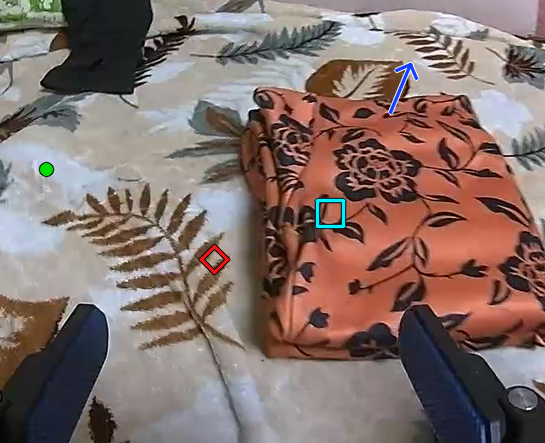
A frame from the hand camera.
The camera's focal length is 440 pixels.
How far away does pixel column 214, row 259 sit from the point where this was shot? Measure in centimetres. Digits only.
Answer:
31.7
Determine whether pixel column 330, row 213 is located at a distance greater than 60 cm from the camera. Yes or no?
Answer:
no
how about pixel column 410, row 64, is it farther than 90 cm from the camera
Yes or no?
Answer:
no
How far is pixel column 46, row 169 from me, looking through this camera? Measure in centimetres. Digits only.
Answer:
33.2
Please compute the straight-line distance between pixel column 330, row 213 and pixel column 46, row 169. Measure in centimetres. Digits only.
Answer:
23.7
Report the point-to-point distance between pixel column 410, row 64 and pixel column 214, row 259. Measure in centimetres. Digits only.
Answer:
41.7
